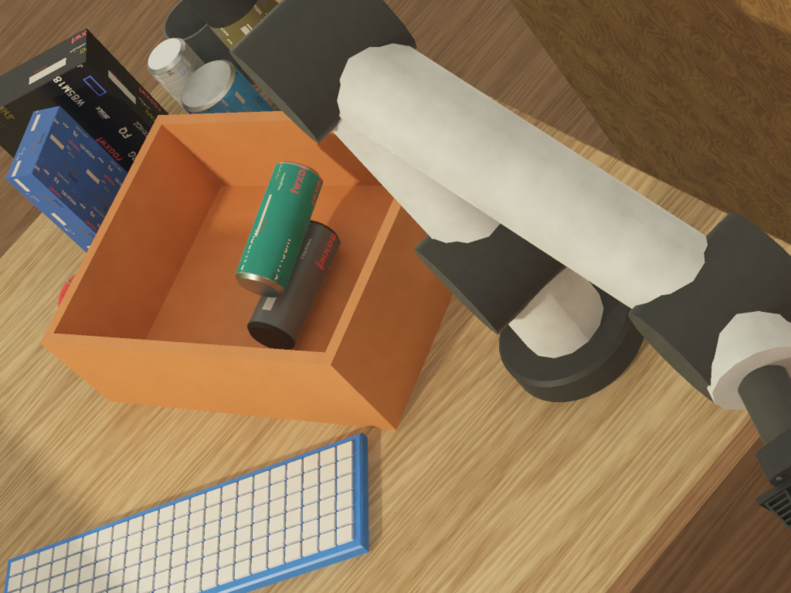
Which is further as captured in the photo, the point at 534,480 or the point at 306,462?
the point at 306,462

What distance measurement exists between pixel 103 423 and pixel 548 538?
60.6 cm

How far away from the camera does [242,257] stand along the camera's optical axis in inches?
75.69

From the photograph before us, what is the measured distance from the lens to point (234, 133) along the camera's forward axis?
206.1cm

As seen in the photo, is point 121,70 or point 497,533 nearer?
point 497,533

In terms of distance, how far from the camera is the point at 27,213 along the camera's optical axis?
3.923 m

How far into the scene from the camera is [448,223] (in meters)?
1.612

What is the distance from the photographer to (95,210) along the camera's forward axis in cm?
215.0

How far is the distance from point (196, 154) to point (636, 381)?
2.166 ft

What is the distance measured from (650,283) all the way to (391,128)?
0.243 m

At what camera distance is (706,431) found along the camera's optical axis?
1639mm

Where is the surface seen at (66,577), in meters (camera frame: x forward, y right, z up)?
(1.928, -0.333, -0.285)

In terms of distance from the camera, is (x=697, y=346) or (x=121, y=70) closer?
(x=697, y=346)

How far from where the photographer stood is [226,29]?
2098 millimetres

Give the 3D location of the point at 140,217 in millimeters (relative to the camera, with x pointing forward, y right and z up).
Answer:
(2087, -280, 87)

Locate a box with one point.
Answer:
[66, 174]

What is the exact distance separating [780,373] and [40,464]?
93.1 centimetres

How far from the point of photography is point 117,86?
217.3 cm
